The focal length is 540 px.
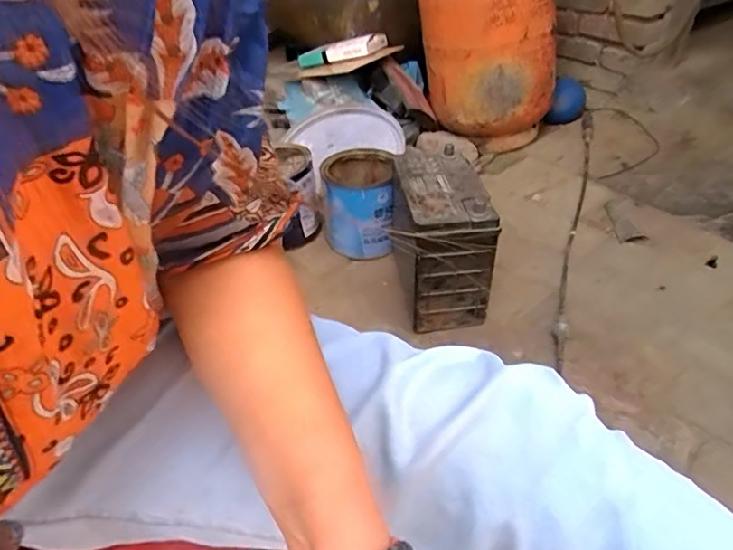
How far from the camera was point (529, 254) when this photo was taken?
3.400ft

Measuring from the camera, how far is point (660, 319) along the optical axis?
0.856 metres

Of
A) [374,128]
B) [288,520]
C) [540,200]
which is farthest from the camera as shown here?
[374,128]

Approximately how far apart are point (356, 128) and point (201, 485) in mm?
1112

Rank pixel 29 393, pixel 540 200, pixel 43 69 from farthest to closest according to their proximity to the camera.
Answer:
pixel 540 200 → pixel 29 393 → pixel 43 69

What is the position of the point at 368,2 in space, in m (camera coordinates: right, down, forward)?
(0.007, -0.729, 1.453)

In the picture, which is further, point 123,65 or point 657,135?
point 657,135

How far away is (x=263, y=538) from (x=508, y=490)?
0.182 meters

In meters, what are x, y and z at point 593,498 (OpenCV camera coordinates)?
(0.142, 0.139, 0.330)

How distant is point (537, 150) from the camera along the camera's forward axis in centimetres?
145.8

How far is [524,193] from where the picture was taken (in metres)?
1.234

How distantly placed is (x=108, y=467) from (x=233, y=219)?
7.89 inches

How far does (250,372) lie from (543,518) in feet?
0.656

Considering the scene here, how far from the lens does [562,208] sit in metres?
1.157

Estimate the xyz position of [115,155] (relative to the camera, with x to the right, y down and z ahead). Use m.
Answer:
(-0.111, -0.053, 0.249)

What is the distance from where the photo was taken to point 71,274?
0.808 feet

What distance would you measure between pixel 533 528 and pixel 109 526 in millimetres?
292

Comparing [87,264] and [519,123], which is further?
[519,123]

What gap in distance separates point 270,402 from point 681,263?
0.930 m

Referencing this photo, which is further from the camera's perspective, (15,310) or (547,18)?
(547,18)

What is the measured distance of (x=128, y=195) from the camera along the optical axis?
0.249 m

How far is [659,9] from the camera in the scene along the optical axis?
5.288 feet

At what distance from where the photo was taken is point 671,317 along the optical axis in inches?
33.79
